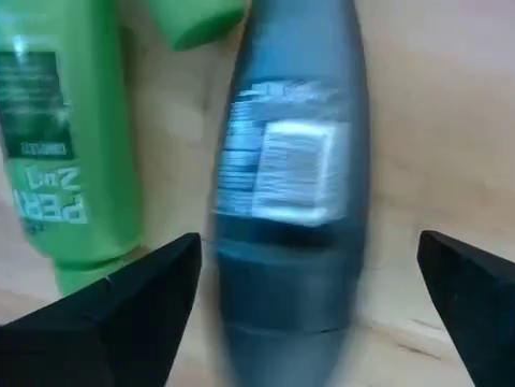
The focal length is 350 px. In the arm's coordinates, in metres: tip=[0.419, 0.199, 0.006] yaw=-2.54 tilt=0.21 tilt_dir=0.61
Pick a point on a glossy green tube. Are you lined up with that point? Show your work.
Glossy green tube: at (50, 140)
Where the gripper would land: (318, 252)
Offset right in the picture ≈ -0.074 m
Offset up in the picture ≈ 0.035 m
Picture right, in the arm's axes = (cos(yaw), sin(yaw)) = (cos(-2.54), sin(-2.54)) = (-0.824, -0.566)
Picture up, in the arm's axes = (-sin(yaw), cos(yaw)) = (0.566, -0.824)
Move = offset right * picture right + offset up * picture up = -0.074 * (-0.824, -0.566) + 0.035 * (0.566, -0.824) = (0.081, 0.013) m
Target = tip + move = (0.419, 0.199) + (0.081, 0.013) = (0.500, 0.212) m
Distance to move = sqrt(0.081^2 + 0.013^2) = 0.082 m
Lined up (within 0.02 m)? 0.082 >= 0.02, so no
